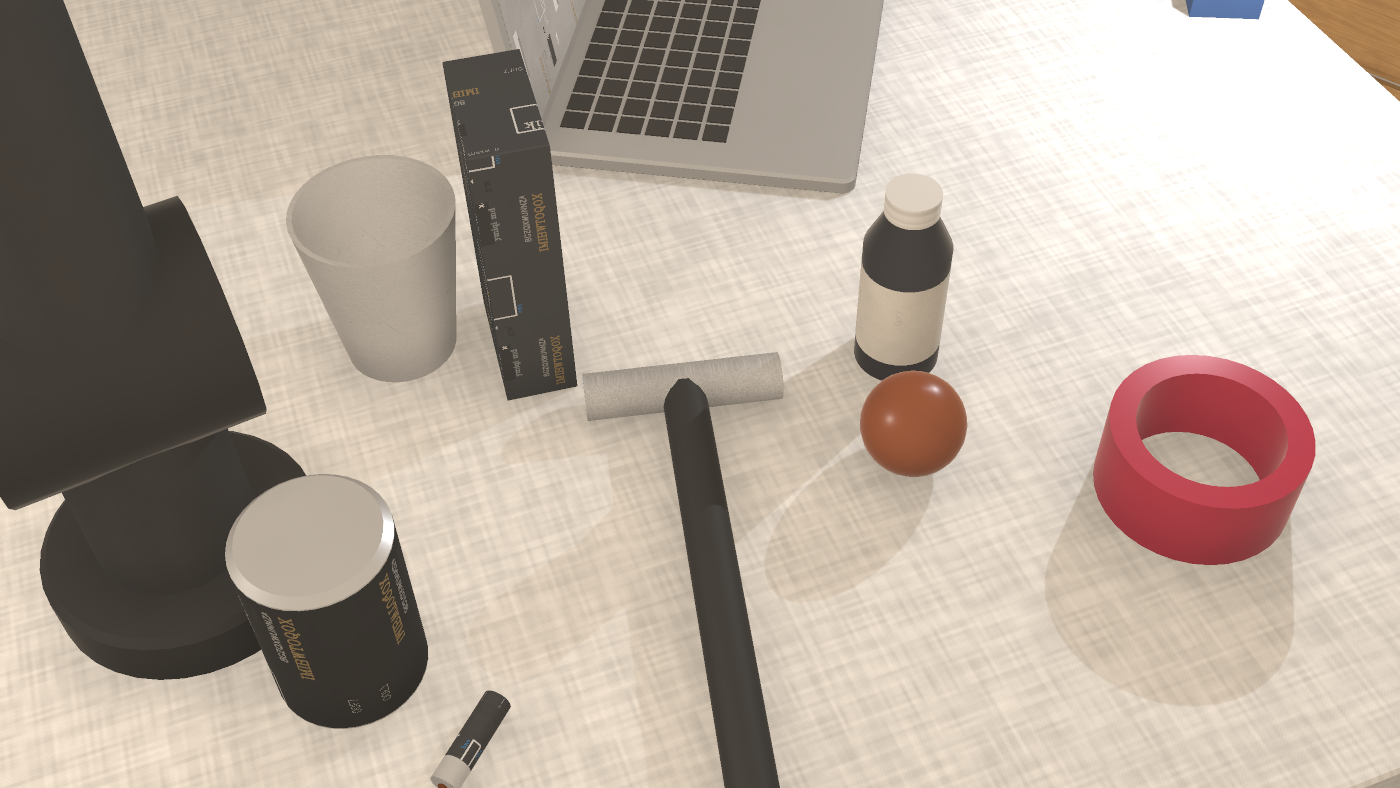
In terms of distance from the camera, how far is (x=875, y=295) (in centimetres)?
83.4

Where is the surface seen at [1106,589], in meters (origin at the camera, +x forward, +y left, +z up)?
(0.781, -0.207, -0.099)

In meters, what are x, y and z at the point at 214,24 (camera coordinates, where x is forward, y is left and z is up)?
(1.119, 0.354, 0.269)

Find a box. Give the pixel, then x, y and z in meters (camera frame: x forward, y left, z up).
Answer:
[513, 220], at (0.775, 0.094, 0.088)

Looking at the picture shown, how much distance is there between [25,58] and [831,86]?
1.977ft

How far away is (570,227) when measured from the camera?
0.968m

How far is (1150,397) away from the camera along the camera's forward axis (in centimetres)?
81.5

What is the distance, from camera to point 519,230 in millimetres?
780

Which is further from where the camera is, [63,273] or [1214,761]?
[1214,761]

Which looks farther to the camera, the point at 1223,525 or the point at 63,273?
the point at 1223,525

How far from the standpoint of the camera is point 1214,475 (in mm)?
828

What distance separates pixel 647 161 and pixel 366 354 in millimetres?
237

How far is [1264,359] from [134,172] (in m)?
0.720

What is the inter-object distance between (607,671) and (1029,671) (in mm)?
206

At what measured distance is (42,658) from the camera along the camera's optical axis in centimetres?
76.4

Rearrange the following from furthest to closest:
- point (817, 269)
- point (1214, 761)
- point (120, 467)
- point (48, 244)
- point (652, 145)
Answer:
point (652, 145) > point (817, 269) > point (1214, 761) > point (120, 467) > point (48, 244)

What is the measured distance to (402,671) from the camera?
0.724m

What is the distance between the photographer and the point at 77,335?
617mm
